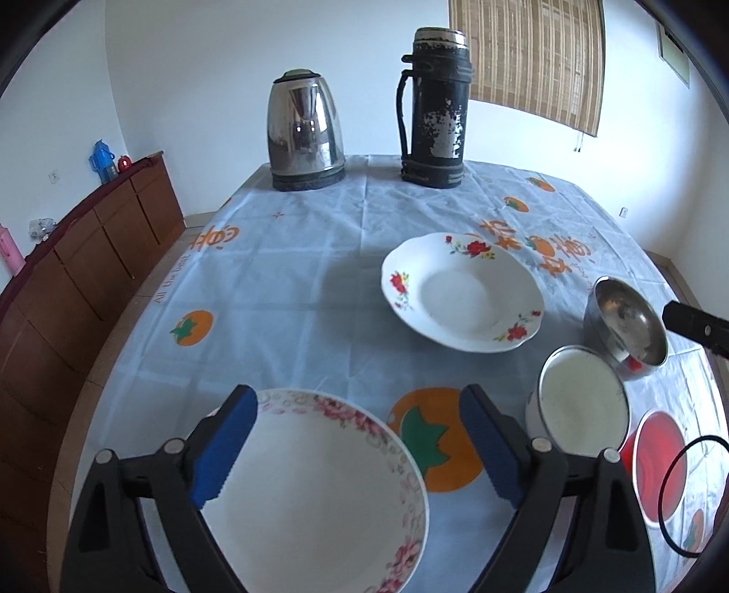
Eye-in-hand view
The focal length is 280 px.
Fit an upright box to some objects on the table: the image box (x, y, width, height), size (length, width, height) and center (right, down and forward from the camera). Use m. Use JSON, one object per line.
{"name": "white floral plate", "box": [381, 233, 163, 120], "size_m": [0.172, 0.163, 0.027], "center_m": [0.110, -0.008, 0.288]}

